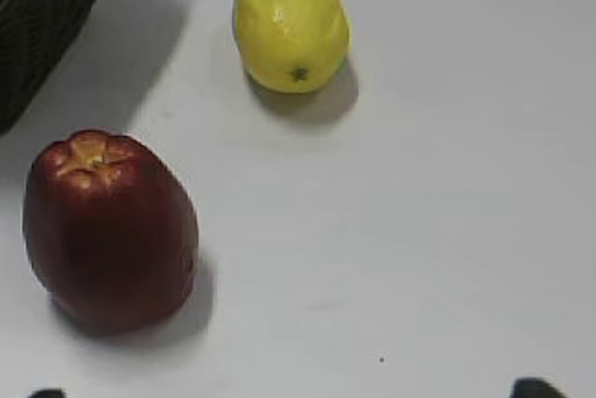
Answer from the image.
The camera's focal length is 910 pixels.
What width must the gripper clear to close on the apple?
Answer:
7.2 centimetres.
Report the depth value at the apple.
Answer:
36.7 centimetres.
